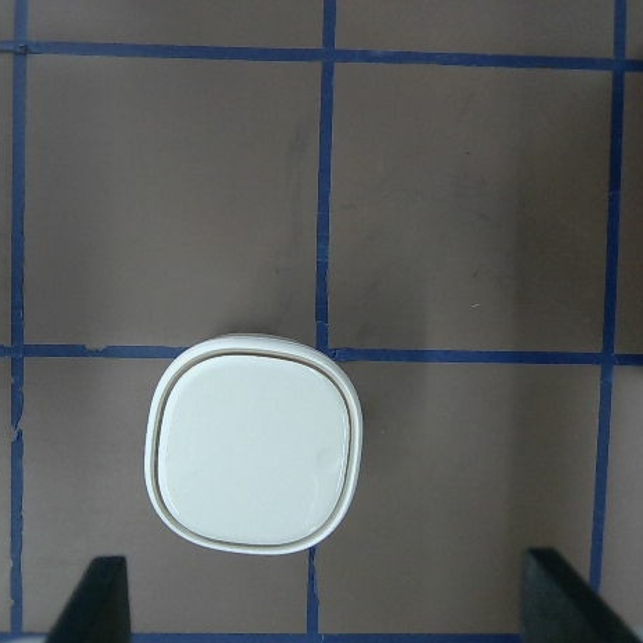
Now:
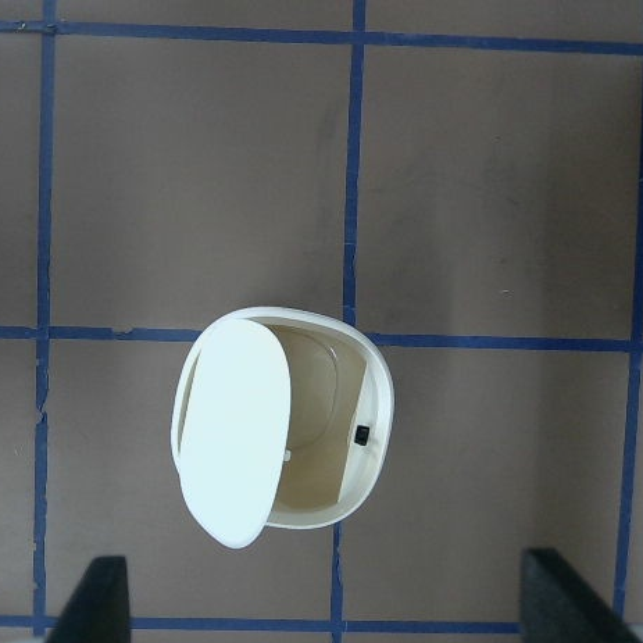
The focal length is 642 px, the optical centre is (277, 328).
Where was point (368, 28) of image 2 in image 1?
[338, 46]
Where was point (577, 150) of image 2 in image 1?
[546, 165]
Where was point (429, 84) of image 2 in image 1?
[399, 100]
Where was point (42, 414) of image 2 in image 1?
[17, 432]
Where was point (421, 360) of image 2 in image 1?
[394, 374]
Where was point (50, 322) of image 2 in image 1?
[24, 340]
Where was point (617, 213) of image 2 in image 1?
[587, 227]
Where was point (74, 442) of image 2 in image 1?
[49, 459]
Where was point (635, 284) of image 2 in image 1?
[606, 297]
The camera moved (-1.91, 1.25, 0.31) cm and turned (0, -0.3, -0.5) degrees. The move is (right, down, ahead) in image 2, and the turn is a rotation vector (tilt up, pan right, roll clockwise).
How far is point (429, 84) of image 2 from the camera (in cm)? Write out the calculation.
In image 1: (399, 100)
Lens distortion: small
With the camera's turn undone = (399, 100) rotated by (0, 0.3, 0.5) degrees = (404, 101)
Disparity in x = 404 - 429 = -25 px
Pixels from centre = 404 - 277 = 127 px
Depth = (focal length * move right - pixels from centre * move ahead) / disparity = (642 * (-1.91) - 127 * 0.31) / (-25) = (-1226.22 - 39.37) / (-25) = -1265.59 / (-25) = 50.6 cm
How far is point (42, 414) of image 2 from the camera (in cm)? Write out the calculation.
In image 1: (17, 432)
Lens distortion: small
With the camera's turn undone = (17, 432) rotated by (0, 0.3, 0.5) degrees = (20, 430)
Disparity in x = 20 - 42 = -22 px
Pixels from centre = 20 - 277 = -257 px
Depth = (focal length * move right - pixels from centre * move ahead) / disparity = (642 * (-1.91) - (-257) * 0.31) / (-22) = (-1226.22 - (-79.67)) / (-22) = -1146.55 / (-22) = 52.1 cm
